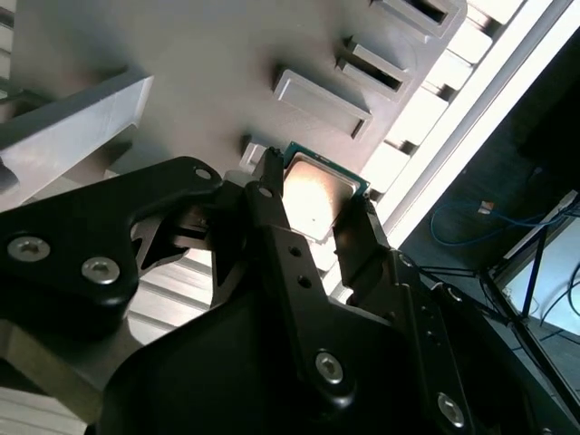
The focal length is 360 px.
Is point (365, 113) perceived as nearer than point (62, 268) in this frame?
No

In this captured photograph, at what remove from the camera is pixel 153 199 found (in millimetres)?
89

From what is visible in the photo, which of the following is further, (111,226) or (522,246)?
(522,246)

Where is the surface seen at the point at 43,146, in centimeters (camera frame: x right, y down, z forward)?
(-8.8, -2.5, 12.8)

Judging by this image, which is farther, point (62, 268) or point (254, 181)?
point (254, 181)

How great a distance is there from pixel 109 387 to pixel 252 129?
18.6 cm

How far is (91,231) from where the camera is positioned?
72 millimetres

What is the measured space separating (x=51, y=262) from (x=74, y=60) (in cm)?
19.0

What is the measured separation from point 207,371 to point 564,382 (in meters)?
1.161

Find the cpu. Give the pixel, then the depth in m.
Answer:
[316, 192], 0.148 m

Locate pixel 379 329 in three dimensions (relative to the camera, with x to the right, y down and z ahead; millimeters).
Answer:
(22, 28, 87)

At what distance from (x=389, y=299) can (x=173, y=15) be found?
0.183m

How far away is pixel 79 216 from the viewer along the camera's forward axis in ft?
0.244

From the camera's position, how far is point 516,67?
0.208 m

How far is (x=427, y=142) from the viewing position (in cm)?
23.3

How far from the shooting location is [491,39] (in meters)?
0.201

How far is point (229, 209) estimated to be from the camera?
10.9 centimetres

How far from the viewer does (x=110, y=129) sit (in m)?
0.185
